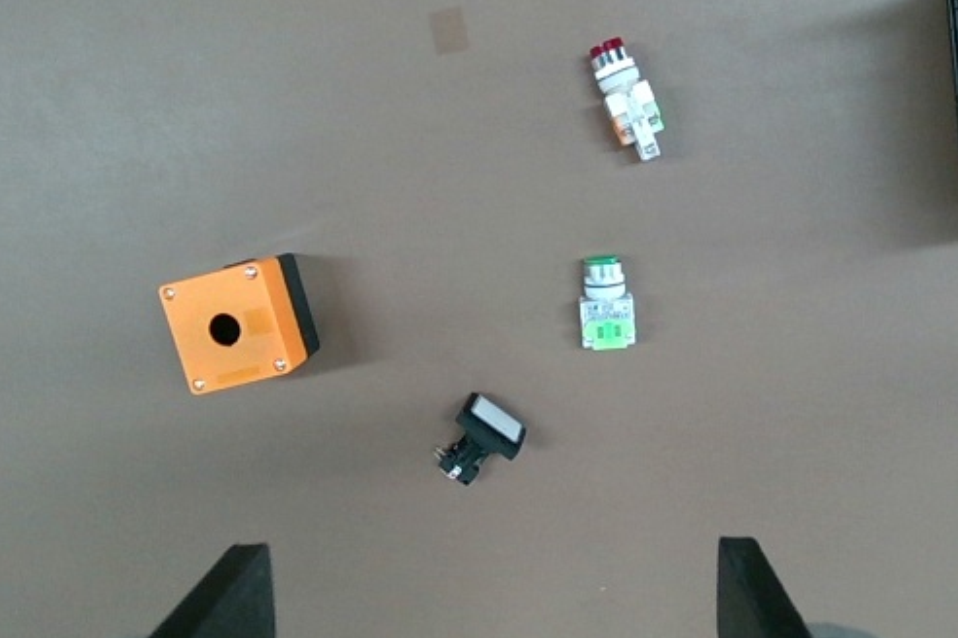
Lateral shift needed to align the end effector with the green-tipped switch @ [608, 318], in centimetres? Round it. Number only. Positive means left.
-5

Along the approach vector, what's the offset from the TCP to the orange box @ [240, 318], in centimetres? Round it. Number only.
33

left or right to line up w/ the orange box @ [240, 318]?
left

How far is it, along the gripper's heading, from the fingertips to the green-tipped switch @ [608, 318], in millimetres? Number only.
364

